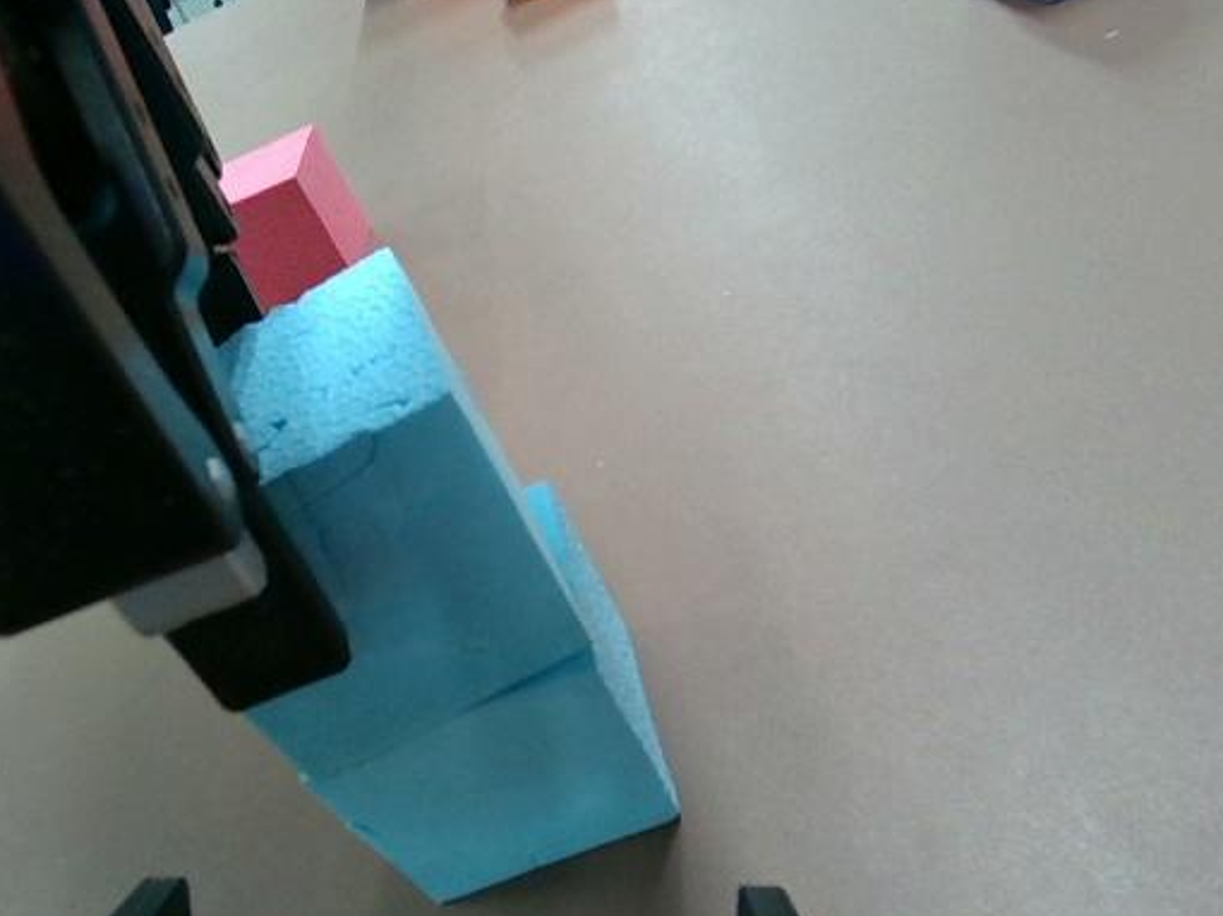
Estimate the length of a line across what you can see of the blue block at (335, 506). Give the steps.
Physical size ≈ 7.7 cm
Endpoints: (247, 328), (443, 721)
Size in the image = √((443 - 247)² + (721 - 328)²) = 439 px
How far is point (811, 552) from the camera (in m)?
0.24
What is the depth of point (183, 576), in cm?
11.4
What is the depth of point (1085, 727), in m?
0.19
